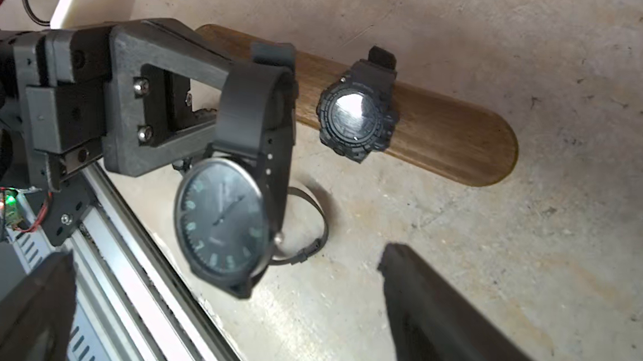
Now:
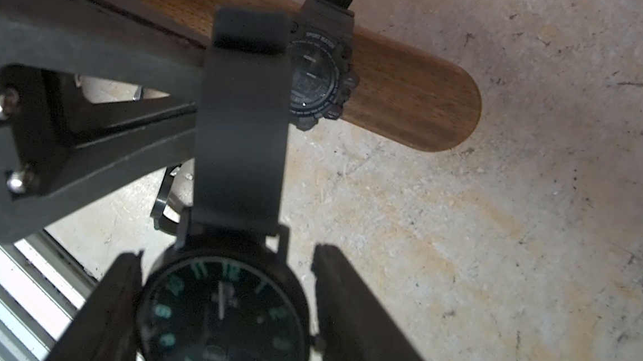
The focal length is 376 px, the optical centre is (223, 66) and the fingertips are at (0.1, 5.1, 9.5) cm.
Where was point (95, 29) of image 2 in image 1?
[187, 51]
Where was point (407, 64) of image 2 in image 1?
[443, 110]
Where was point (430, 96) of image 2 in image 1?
[466, 135]
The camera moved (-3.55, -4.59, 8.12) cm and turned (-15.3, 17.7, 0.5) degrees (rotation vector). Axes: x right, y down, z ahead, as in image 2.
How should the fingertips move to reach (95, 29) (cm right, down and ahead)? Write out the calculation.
In image 1: (187, 51)
Lens distortion: small
Without the rotation = (187, 51) rotated by (15.3, -17.7, -0.5) degrees = (55, -59)
Parallax in y = -59 - 29 = -88 px
Pixels from centre = -59 - 66 = -125 px
Depth = (focal length * move down - pixels from centre * move ahead) / parallax = (376 * (-4.59) - (-125) * 8.12) / (-88) = (-1725.84 - (-1015)) / (-88) = -710.84 / (-88) = 8.1 cm
Right of the camera = (x - centre x) * depth / focal length = (95 - 223) * 8.1 / 376 = -2.8 cm
Down from the camera = (y - centre y) * depth / focal length = (29 - 66) * 8.1 / 376 = -0.8 cm
Offset = (right, down, depth) - fingertips = (-2.8, -0.8, 8.1) - (0.1, 5.1, 9.5) = (-2.9, -5.9, -1.4) cm
Between the fingers? no
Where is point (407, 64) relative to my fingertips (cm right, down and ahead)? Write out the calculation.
In image 1: (443, 110)
Lens distortion: small
Without the rotation = (443, 110) rotated by (15.3, -17.7, -0.5) degrees = (307, 8)
Parallax in x = 307 - 407 = -100 px
Pixels from centre = 307 - 223 = 84 px
Depth = (focal length * move right - pixels from centre * move ahead) / parallax = (376 * (-3.55) - 84 * 8.12) / (-100) = (-1334.8 - 682.08) / (-100) = -2016.88 / (-100) = 20.2 cm
Right of the camera = (x - centre x) * depth / focal length = (407 - 223) * 20.2 / 376 = 9.9 cm
Down from the camera = (y - centre y) * depth / focal length = (64 - 66) * 20.2 / 376 = -0.1 cm
Offset = (right, down, depth) - fingertips = (9.9, -0.1, 20.2) - (0.1, 5.1, 9.5) = (9.8, -5.2, 10.7) cm
Between the fingers? no
